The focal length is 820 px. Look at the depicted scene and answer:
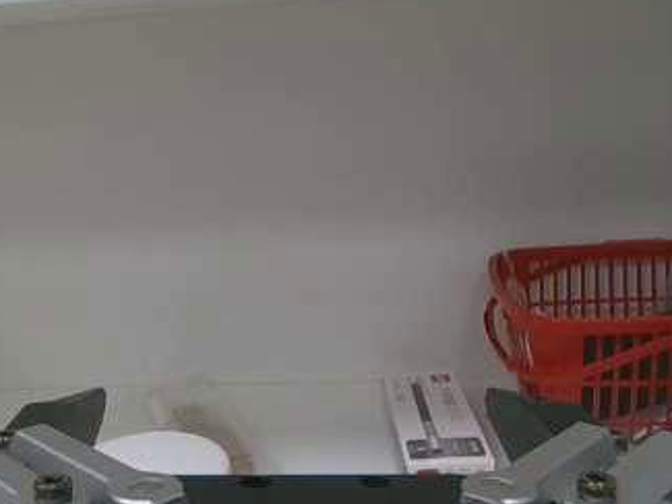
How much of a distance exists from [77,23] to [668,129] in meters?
0.481

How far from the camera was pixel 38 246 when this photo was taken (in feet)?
2.279

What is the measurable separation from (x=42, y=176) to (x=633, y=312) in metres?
0.506

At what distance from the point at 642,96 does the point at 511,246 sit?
0.154 m

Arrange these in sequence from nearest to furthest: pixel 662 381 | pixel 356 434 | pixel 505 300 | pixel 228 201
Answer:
pixel 662 381 < pixel 505 300 < pixel 356 434 < pixel 228 201

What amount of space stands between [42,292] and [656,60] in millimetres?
545

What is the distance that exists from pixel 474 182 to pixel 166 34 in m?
0.278

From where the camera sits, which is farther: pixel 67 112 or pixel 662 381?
pixel 67 112

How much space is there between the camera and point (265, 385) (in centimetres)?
71.9

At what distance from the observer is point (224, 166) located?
672mm

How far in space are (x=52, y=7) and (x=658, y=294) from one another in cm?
51.2

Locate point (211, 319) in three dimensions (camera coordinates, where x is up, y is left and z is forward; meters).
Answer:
(-0.059, 0.110, 0.707)

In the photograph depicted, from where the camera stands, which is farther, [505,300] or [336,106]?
[336,106]

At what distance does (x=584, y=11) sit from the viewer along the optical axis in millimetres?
636

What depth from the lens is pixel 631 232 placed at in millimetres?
681

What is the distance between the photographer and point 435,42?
25.32 inches

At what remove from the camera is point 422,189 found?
674 millimetres

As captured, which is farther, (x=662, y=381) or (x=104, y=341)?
(x=104, y=341)

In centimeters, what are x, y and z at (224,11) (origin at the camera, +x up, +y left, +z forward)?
(19.4, 9.1, 63.9)

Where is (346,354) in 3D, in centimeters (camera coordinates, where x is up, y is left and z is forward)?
(-8.8, -0.7, 71.3)

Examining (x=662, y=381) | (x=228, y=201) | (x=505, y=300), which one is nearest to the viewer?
(x=662, y=381)

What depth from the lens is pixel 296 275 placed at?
2.282 feet

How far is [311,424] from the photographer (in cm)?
64.9
